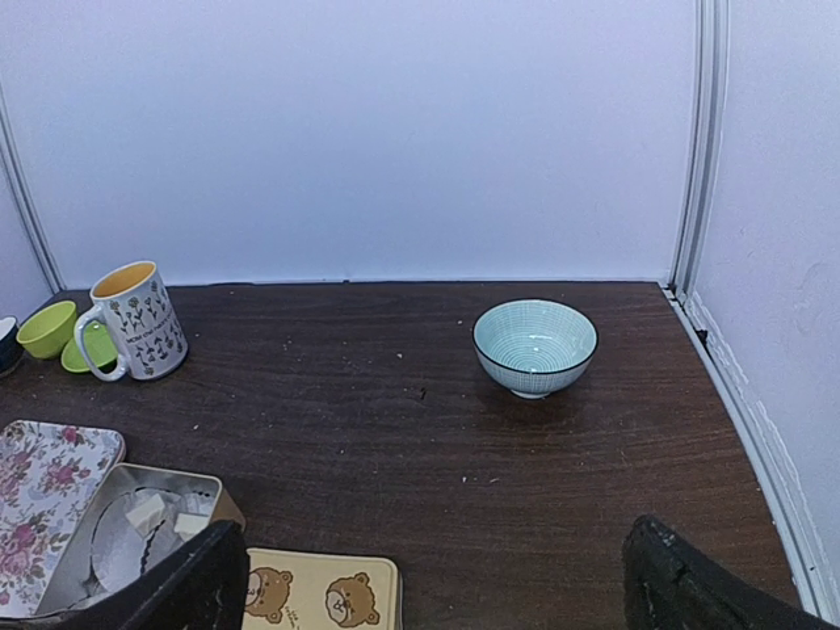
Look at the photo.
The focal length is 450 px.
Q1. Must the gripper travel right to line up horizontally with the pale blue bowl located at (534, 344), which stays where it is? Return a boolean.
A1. True

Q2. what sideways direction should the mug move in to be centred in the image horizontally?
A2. right

